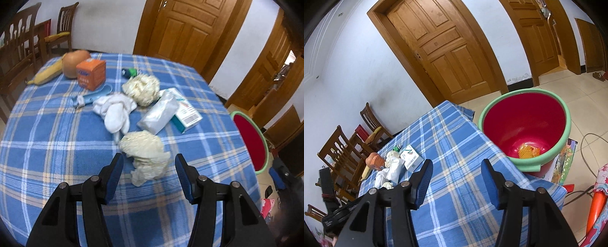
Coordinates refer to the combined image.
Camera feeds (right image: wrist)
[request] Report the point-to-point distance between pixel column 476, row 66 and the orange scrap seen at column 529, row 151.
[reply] about 127cm
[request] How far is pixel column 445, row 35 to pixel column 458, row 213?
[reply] about 156cm
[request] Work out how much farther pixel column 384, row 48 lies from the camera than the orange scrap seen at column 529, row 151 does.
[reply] about 57cm
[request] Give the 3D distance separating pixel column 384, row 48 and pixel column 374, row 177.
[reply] about 146cm
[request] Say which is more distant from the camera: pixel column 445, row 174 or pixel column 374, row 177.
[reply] pixel column 374, row 177
